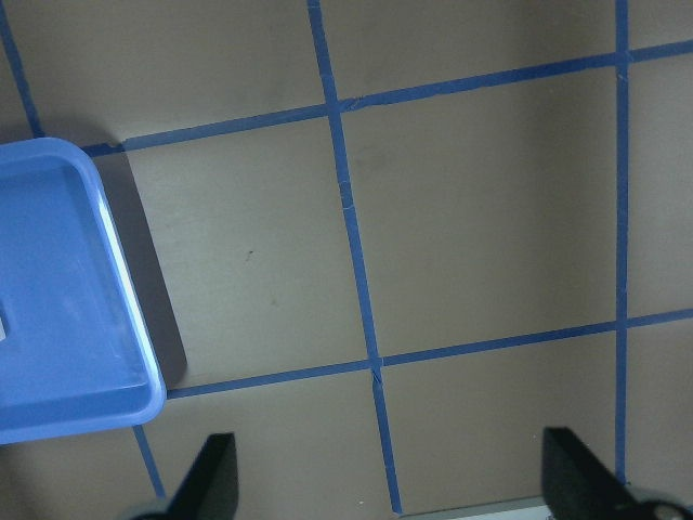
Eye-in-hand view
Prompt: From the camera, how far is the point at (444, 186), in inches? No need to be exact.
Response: 17 in.

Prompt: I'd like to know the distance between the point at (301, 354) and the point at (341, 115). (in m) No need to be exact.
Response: 0.22 m.

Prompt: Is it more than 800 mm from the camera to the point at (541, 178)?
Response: Nope.

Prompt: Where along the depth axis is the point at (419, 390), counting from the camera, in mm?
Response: 499 mm.

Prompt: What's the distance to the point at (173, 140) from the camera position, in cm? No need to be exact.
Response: 42 cm.

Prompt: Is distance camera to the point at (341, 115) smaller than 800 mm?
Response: Yep.

